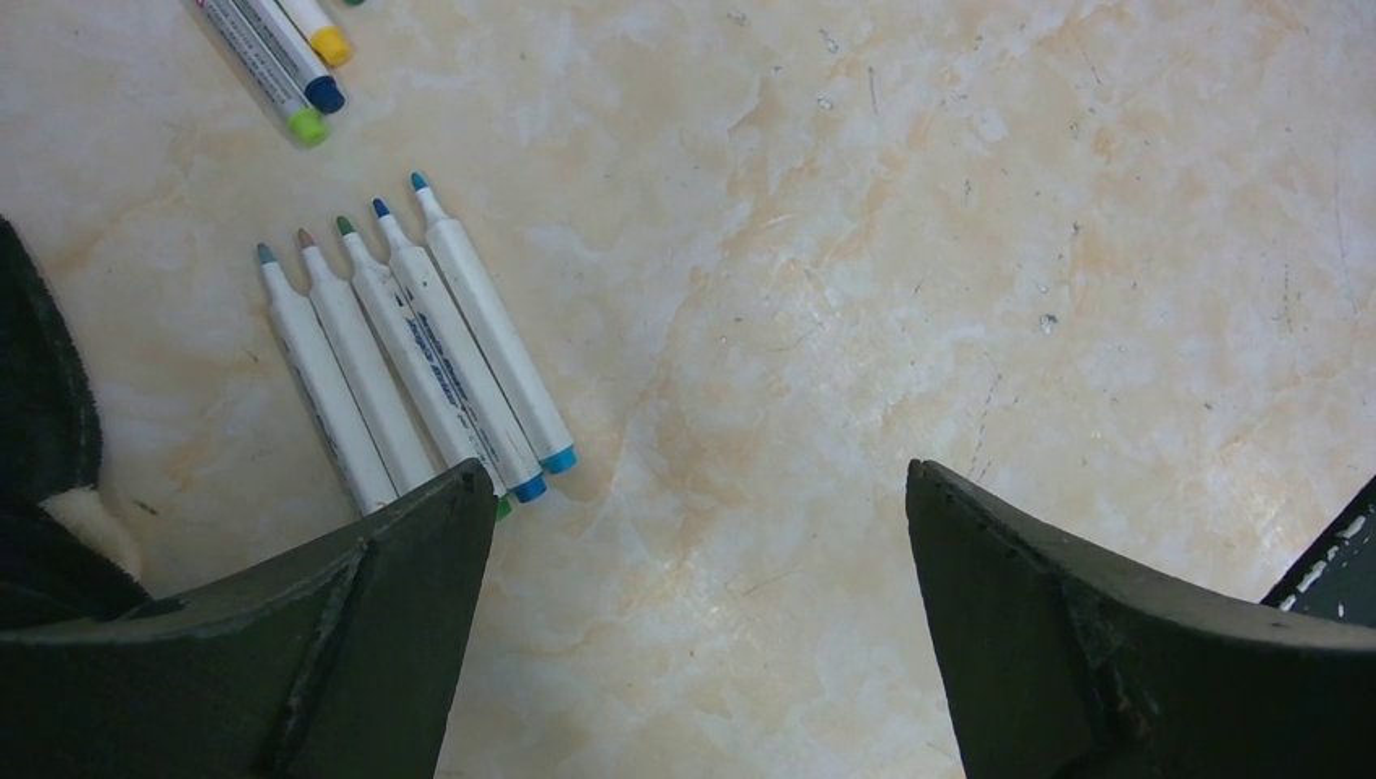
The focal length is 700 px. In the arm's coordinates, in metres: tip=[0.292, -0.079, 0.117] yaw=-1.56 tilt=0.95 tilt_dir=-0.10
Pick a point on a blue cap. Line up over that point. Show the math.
Blue cap: at (560, 461)
Where the gripper would land: (654, 464)
Gap right in the image ≈ -0.033 m
Gap up in the image ≈ 0.001 m
Image right, in the arm's axes = (cos(yaw), sin(yaw)) = (cos(-1.56), sin(-1.56)) = (0.011, -1.000)
Image up, in the arm's axes = (-sin(yaw), cos(yaw)) = (1.000, 0.011)
Move = gap right · image right + gap up · image up = -0.033 · (0.011, -1.000) + 0.001 · (1.000, 0.011) = (0.001, 0.033) m
Target = tip + move = (0.292, -0.079) + (0.001, 0.033) = (0.293, -0.046) m
Length of the move = √(0.001² + 0.033²) = 0.033 m
Lined up before moving (within 0.02 m)? 0.033 ≥ 0.02, so no
